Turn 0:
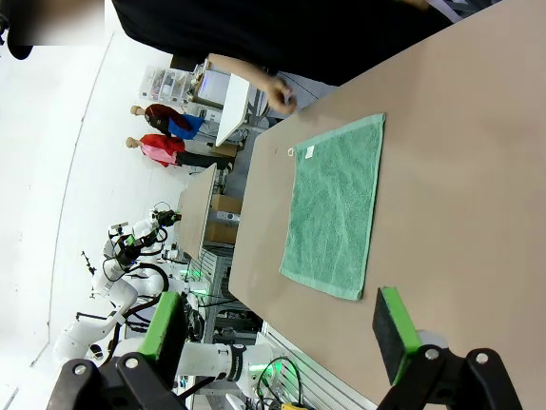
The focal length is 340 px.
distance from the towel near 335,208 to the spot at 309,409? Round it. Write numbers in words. Fifty-seven centimetres
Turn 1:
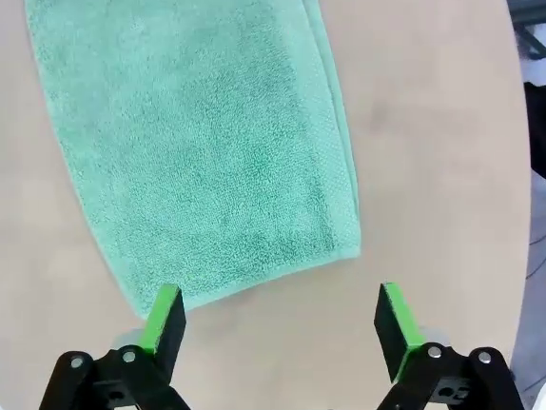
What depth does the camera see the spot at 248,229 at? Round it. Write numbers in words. Twenty-three centimetres
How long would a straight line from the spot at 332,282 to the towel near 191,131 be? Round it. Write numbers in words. Fourteen centimetres
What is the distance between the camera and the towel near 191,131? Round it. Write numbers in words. Twenty-one centimetres
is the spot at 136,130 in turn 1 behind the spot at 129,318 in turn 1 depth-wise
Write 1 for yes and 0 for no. 0
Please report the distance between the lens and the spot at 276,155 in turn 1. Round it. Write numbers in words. Twenty-two centimetres
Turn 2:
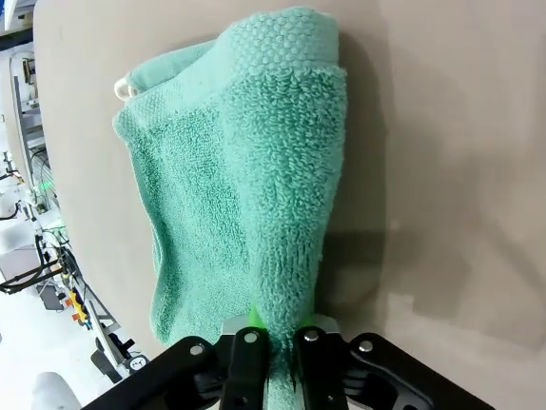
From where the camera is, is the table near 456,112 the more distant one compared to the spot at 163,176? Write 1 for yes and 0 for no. 0
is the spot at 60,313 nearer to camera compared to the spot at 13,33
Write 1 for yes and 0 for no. 1
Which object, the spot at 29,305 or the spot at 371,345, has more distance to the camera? The spot at 29,305
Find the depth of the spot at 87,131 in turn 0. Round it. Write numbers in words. Four hundred forty-eight centimetres
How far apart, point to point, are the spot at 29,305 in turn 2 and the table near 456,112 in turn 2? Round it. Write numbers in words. Three hundred nineteen centimetres
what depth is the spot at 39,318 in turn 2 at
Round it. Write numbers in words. Two hundred thirty-two centimetres
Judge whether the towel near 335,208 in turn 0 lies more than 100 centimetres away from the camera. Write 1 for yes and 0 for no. 0
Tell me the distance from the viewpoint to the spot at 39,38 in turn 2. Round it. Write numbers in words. Forty-five centimetres
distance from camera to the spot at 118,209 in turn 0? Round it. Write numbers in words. Four hundred seventy-seven centimetres
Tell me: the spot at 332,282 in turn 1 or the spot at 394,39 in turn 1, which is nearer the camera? The spot at 394,39 in turn 1
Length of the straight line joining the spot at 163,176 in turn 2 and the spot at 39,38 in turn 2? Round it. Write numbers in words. Forty-nine centimetres
